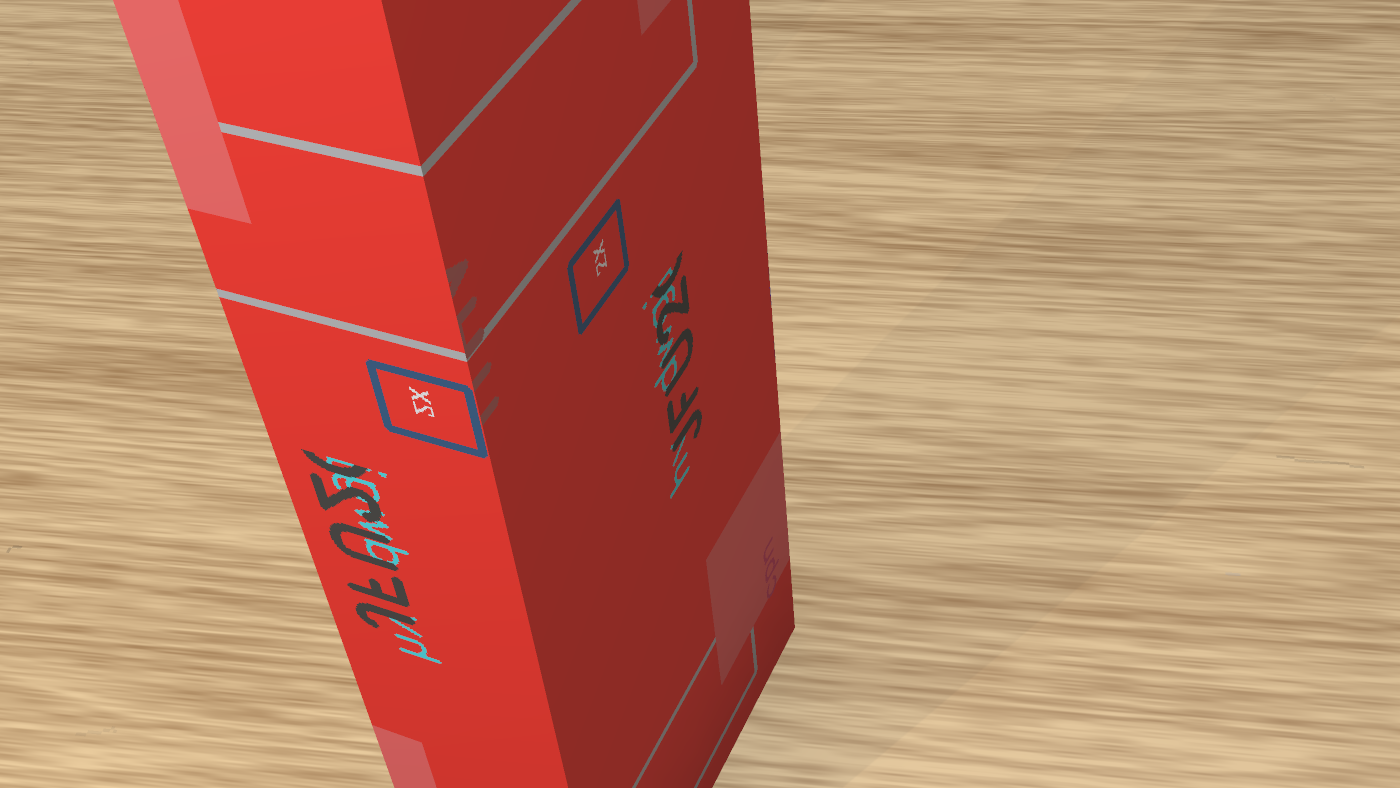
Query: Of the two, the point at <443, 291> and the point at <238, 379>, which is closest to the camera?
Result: It looks like the point at <443, 291> is nearer.
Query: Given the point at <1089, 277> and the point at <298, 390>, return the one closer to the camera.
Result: The point at <298, 390> is closer to the camera.
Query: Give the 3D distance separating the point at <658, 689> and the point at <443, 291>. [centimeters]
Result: About 11.4 cm apart.
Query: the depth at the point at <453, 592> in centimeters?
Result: 24.2 cm.
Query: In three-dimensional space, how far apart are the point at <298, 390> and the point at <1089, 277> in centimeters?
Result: ~25.6 cm
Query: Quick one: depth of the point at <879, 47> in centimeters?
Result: About 51.4 cm from the camera.
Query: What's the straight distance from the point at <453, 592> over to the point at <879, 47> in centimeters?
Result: Roughly 31.3 cm.
